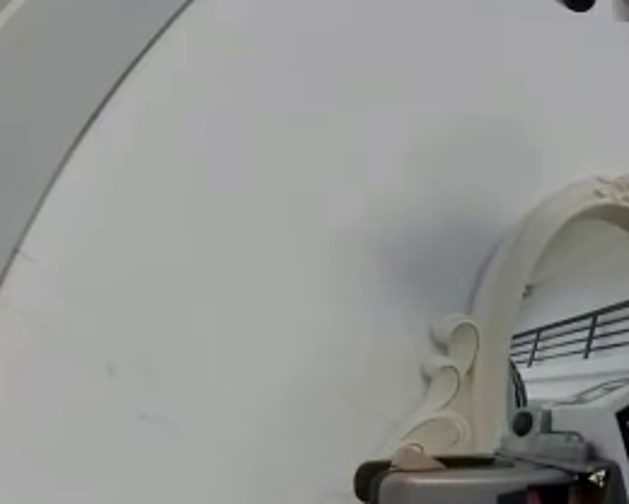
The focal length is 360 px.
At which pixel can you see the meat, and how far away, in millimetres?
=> Not in this picture
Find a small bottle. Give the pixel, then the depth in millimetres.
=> Not in the image
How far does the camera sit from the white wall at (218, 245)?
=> 539 mm
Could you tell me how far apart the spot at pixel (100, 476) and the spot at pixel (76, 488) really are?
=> 49 mm
